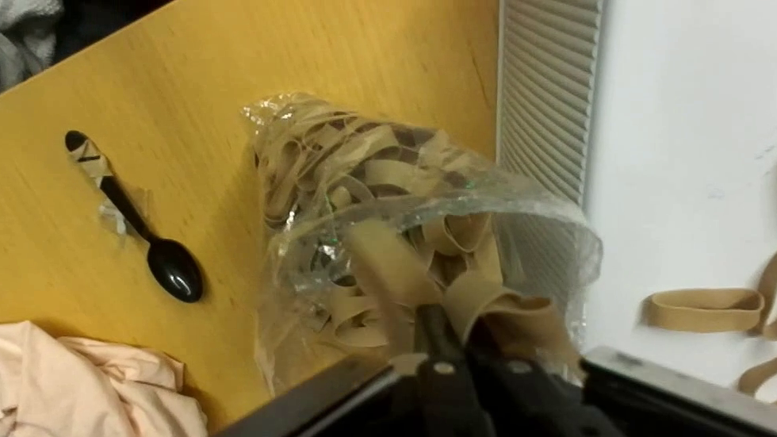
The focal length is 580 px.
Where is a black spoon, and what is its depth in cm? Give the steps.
Position in the image: (127, 209)
Edges: (71, 131), (199, 301)
Size in the image = √((199 - 71)² + (301 - 131)²) = 213 px
Physical size ≈ 15.8 cm
Distance from the camera = focal length · physical size / size in the image = 580 · 15.8 / 213 = 43.0 cm
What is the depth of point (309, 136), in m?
0.332
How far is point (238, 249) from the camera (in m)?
0.468
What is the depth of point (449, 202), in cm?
21.1
